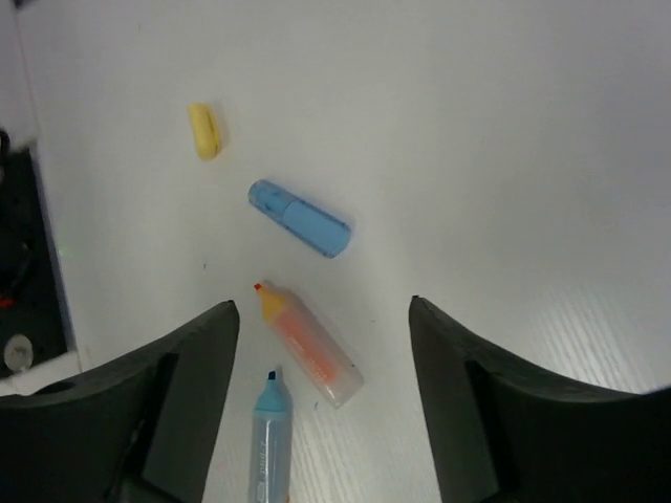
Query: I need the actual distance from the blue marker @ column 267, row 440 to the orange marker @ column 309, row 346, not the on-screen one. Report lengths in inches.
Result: 2.7 in.
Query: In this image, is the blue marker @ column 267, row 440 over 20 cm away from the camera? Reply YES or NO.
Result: YES.
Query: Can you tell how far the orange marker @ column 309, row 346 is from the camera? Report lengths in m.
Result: 0.280 m.
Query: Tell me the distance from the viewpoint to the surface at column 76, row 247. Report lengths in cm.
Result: 35.8 cm.
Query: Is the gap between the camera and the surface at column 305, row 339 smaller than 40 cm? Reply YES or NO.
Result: YES.
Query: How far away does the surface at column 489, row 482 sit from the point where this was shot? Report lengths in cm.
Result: 7.3 cm.
